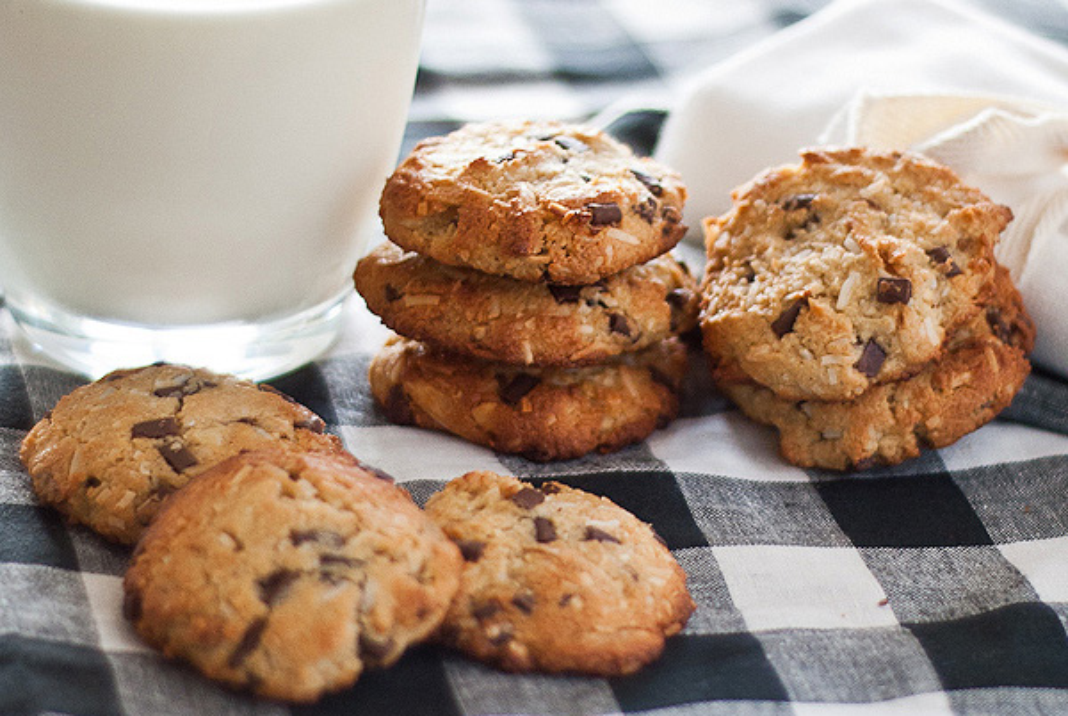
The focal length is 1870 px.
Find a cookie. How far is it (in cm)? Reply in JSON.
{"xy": [525, 310], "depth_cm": 37.4}
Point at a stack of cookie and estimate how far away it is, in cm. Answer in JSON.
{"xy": [529, 289], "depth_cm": 37.7}
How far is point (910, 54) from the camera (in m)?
0.499
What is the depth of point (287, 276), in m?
0.407
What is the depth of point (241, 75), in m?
0.364
